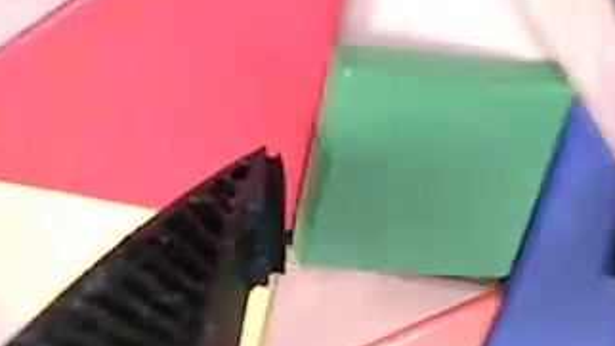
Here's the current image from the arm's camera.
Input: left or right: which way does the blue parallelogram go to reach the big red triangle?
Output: Left
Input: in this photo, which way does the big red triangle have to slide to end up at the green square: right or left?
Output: Right
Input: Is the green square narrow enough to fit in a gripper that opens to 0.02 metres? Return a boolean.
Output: False
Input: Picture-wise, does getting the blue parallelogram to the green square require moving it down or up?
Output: Up
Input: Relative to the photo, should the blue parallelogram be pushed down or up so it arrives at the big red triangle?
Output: Up
